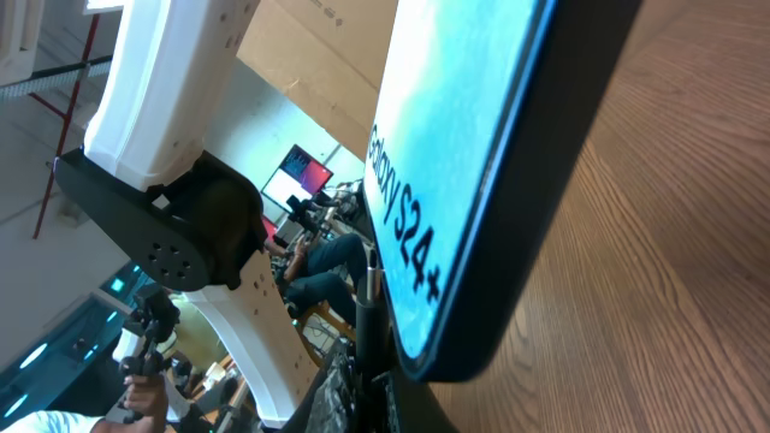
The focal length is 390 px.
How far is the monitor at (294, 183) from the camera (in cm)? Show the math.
Real size ~ 42.1 cm
Opposite edges: (278, 205), (313, 159)
Size in the image = sqrt((313 - 278)**2 + (205 - 159)**2) = 58 px
Depth = focal length * real size / size in the image = 390 * 42.1 / 58 = 283.1 cm
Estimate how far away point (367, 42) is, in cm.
76.3
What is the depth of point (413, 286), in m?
0.05
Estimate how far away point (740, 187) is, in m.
0.35
